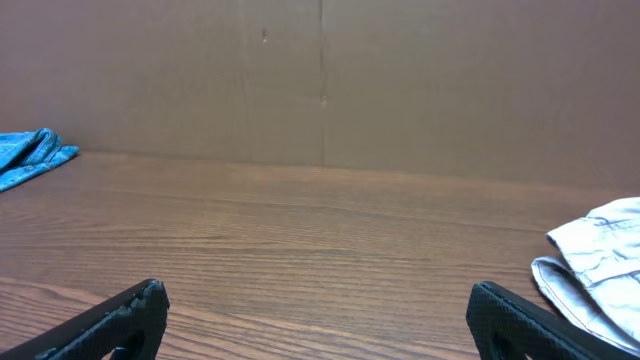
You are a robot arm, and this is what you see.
Query: Q: lateral offset of the off-white garment at (590, 284) from the end effector's fingertips. [cm] Format: JSON Positive means right.
Result: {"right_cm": 25}
Query: How much does the wrist need to advance for the fingertips to be even with the off-white garment at (590, 284), in cm? Format: JSON
Result: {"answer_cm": 16}
